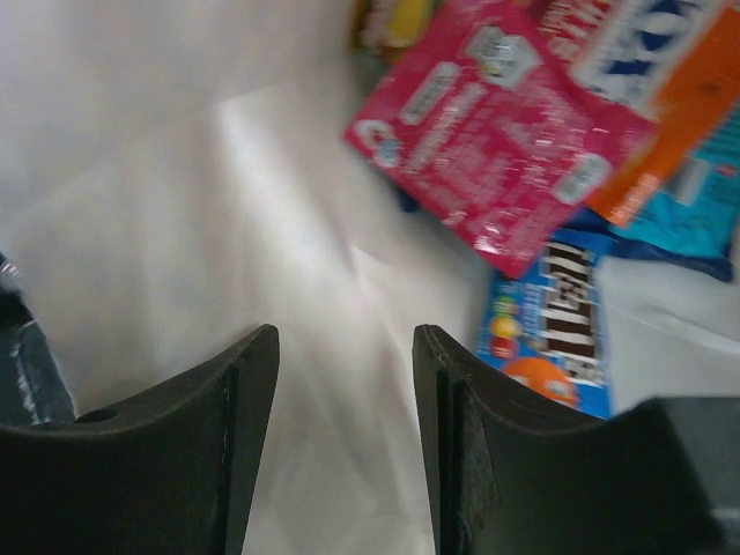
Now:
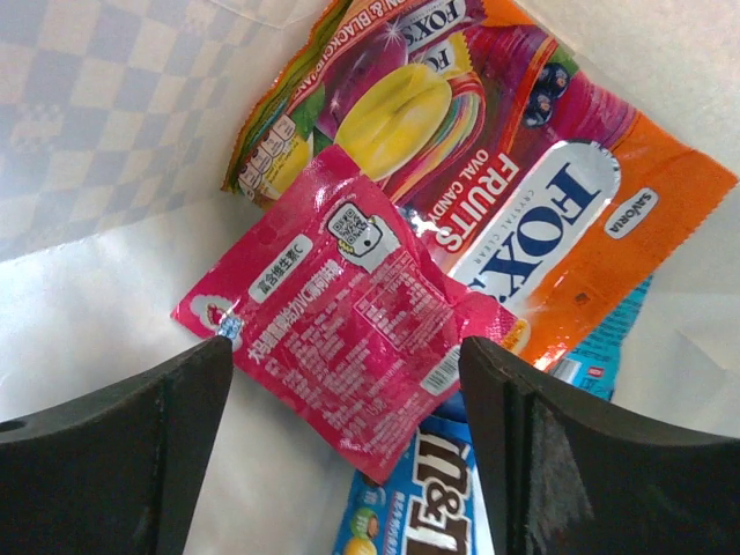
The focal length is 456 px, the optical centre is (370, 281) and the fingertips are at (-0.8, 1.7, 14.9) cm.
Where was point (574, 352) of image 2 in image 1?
[702, 150]
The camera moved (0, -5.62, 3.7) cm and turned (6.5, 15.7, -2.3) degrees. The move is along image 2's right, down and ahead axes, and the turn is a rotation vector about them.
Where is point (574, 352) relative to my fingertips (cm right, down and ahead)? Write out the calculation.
In image 1: (702, 150)
Lens distortion: small
Corrected for the turn = (702, 150) rotated by (-6.5, -15.7, 2.3) degrees = (537, 228)
Parallax in y = 228 - 352 = -124 px
Pixels from centre = 228 - 281 = -53 px
Depth = (focal length * move down - pixels from centre * move ahead) / parallax = (456 * (-5.62) - (-53) * 3.7) / (-124) = (-2562.72 - (-196.1)) / (-124) = -2366.62 / (-124) = 19.1 cm
Right of the camera = (x - centre x) * depth / focal length = (574 - 370) * 19.1 / 456 = 8.5 cm
Down from the camera = (y - centre y) * depth / focal length = (352 - 281) * 19.1 / 456 = 3.0 cm
From the fingertips = (right, down, depth) - fingertips = (8.5, 3.0, 19.1) - (-0.8, 1.7, 14.9) = (9.3, 1.3, 4.2) cm
Would closing now pinch that exact spot? no
